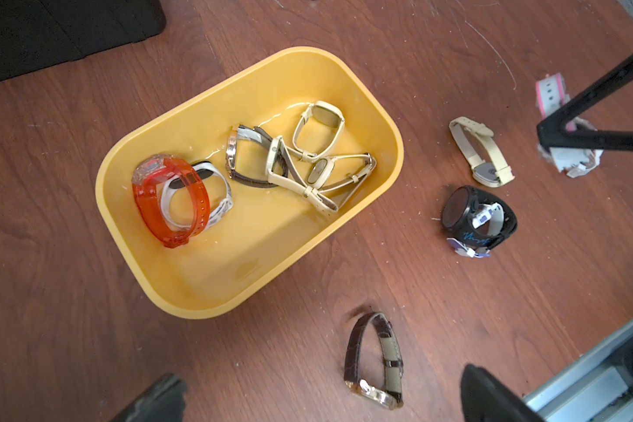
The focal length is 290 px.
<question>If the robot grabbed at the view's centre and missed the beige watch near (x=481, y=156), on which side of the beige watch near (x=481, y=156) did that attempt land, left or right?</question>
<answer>Left.</answer>
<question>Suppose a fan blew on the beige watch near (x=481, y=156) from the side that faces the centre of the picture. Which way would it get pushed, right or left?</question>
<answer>Right.</answer>
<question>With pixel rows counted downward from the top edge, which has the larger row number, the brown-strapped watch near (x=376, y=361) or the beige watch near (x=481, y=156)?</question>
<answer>The brown-strapped watch.</answer>
